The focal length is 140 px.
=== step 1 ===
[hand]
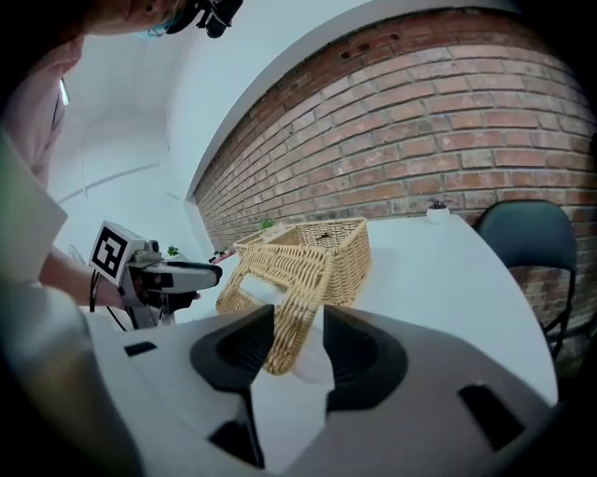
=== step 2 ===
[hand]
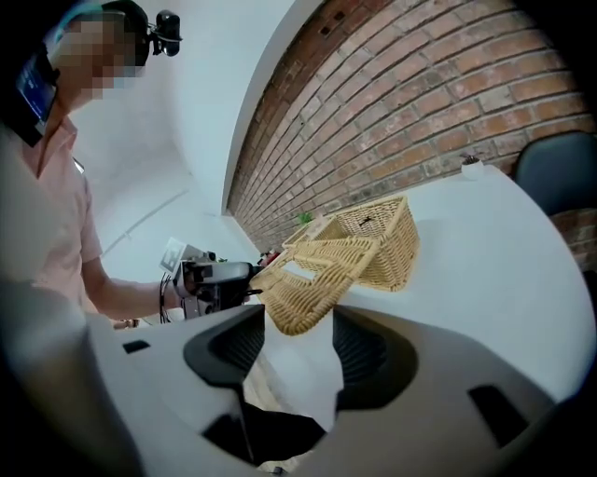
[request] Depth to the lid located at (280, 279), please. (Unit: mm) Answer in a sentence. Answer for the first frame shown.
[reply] Along the camera's viewing axis, the lid located at (280, 279) is 152 mm out.
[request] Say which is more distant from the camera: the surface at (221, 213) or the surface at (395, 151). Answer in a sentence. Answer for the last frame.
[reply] When the surface at (221, 213) and the surface at (395, 151) are compared by camera distance, the farther is the surface at (221, 213).
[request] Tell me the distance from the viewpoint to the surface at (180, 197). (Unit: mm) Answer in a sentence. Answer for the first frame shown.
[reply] The range from the camera to the surface at (180, 197) is 1639 mm.
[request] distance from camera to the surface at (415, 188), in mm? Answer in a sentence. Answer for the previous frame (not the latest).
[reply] The distance from the camera to the surface at (415, 188) is 350 mm.
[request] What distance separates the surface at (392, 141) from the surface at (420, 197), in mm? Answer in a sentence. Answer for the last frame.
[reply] The Euclidean distance from the surface at (392, 141) to the surface at (420, 197) measures 199 mm.
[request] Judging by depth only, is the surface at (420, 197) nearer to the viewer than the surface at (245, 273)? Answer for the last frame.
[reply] No.
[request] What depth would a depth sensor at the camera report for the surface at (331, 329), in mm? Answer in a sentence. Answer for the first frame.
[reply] The distance from the camera to the surface at (331, 329) is 96 mm.
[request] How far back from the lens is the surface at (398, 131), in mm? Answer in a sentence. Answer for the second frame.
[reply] The camera depth at the surface at (398, 131) is 316 mm.
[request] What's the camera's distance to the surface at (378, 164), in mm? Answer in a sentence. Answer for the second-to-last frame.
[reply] The surface at (378, 164) appears at a camera distance of 392 mm.
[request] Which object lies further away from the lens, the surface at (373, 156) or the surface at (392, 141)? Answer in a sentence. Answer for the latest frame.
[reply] Of the surface at (373, 156) and the surface at (392, 141), the one farther from the camera is the surface at (373, 156).
